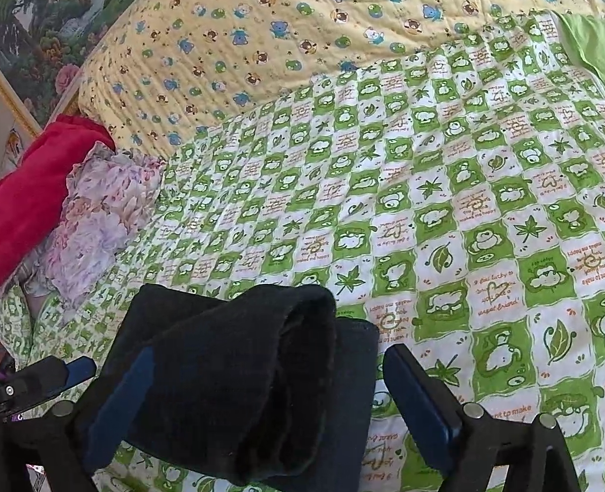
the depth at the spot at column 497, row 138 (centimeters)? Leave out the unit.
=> 27.1
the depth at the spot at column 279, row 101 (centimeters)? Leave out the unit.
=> 52.4
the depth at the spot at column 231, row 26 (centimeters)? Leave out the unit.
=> 45.6
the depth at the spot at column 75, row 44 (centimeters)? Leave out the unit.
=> 69.4
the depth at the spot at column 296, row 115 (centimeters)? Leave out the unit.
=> 49.1
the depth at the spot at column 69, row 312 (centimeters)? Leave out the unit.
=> 46.6
